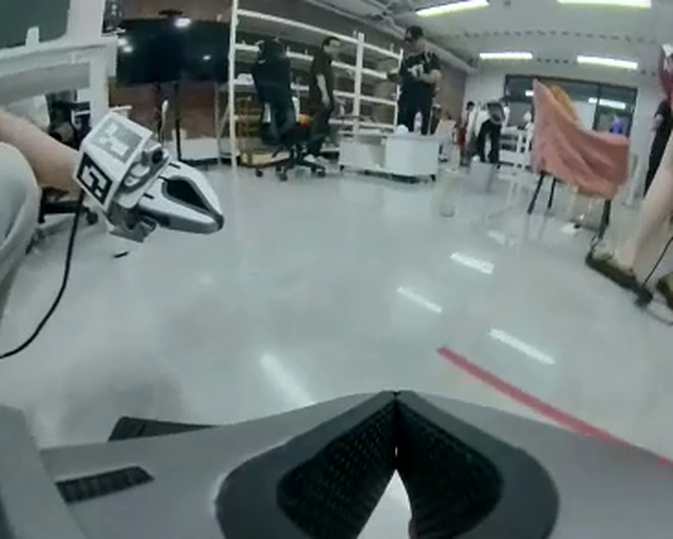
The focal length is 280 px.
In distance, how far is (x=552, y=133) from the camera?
124.4 centimetres

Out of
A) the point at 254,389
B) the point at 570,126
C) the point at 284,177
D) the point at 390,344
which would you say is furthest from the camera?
the point at 284,177

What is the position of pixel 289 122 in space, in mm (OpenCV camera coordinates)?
(-423, -1201, 2161)

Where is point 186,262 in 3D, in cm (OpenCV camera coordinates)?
(-51.3, -2.2, 93.1)

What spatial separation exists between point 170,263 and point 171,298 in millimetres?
241

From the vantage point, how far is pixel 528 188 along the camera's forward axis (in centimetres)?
262.0

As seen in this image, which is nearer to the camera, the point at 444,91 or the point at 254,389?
the point at 254,389

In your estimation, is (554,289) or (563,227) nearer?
(554,289)

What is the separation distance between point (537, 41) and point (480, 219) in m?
5.79

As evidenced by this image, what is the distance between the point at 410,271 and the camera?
857 millimetres

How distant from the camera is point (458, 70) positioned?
5256 mm

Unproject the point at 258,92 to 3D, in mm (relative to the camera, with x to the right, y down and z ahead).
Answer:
(-715, -1467, 2133)

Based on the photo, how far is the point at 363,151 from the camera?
105.65 inches

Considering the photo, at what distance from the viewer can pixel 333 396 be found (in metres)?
0.46

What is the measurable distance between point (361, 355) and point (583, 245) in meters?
1.34

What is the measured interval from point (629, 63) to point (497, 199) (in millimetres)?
5476

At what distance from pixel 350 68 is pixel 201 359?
4473mm

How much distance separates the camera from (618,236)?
1.22m

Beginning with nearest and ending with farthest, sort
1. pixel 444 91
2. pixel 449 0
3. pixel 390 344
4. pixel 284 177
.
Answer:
pixel 390 344 → pixel 284 177 → pixel 449 0 → pixel 444 91

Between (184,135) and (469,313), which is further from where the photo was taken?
(184,135)

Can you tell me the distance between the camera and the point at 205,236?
1.15m

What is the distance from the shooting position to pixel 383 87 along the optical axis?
4538mm

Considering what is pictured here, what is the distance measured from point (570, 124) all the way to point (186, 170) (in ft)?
6.05
